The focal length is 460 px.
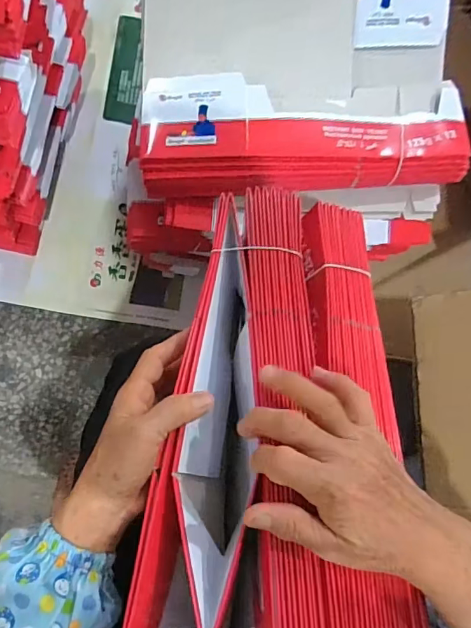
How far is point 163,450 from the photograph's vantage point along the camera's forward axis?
0.315 m

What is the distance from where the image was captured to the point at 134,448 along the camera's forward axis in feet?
0.964

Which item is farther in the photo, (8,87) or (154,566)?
(8,87)

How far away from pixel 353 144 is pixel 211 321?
0.290 m

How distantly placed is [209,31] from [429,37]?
247 millimetres

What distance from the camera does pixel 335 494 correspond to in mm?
264

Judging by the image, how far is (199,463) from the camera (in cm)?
34.3

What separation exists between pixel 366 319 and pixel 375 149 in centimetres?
23.4

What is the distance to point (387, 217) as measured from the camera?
58.9 cm

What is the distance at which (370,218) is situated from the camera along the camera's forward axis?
0.595 m

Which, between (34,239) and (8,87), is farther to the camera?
(34,239)

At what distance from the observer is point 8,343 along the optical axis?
744 mm

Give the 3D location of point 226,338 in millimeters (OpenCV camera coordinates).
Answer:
(-9, 24, 401)

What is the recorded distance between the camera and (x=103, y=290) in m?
0.795

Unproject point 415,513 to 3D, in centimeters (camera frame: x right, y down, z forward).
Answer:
(10.8, 12.2, 27.8)

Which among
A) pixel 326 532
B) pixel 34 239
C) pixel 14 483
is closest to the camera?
pixel 326 532

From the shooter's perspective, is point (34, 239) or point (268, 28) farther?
point (34, 239)

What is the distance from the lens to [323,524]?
26.9cm

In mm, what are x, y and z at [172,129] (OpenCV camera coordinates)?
(-72, -193, 535)

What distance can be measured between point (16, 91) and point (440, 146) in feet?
1.519

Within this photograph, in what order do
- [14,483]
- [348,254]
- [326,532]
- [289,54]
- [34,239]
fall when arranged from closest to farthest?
1. [326,532]
2. [348,254]
3. [289,54]
4. [14,483]
5. [34,239]

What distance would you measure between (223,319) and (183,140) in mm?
235

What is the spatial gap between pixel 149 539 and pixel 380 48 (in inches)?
23.11
